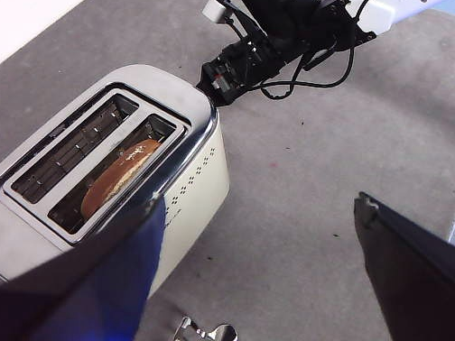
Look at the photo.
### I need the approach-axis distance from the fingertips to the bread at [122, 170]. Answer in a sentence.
Only counting the approach direction, the bread at [122, 170] is forward of the fingertip plane by 246 mm.

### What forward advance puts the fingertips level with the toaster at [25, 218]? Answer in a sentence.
To be level with the toaster at [25, 218], the gripper must still advance 203 mm.

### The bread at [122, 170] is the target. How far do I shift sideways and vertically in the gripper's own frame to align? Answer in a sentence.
To center the bread at [122, 170] on the tool axis, the gripper moves 135 mm left and 110 mm down.

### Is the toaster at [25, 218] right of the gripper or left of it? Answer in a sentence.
To bring the tool in line with the toaster at [25, 218], nudge it left.

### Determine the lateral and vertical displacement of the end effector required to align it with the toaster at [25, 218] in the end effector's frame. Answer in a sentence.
To line the gripper up with the toaster at [25, 218] in its own frame, it should move 211 mm left and 137 mm down.

